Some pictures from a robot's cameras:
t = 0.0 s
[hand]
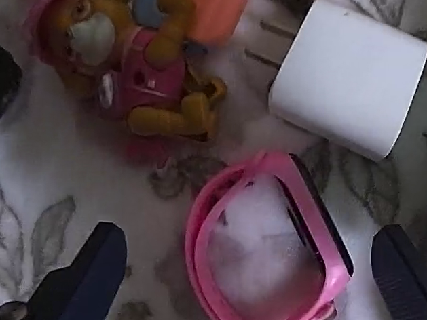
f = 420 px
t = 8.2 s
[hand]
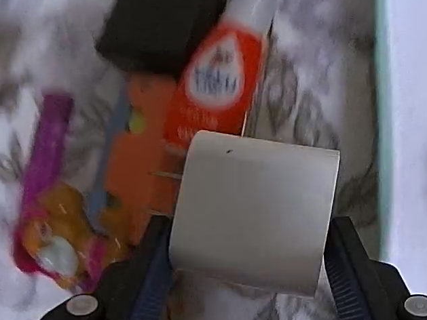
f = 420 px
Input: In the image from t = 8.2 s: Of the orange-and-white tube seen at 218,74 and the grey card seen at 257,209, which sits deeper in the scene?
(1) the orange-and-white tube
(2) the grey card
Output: (1) the orange-and-white tube
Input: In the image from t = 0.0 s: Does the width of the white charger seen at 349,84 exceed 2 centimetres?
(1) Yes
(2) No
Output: (1) Yes
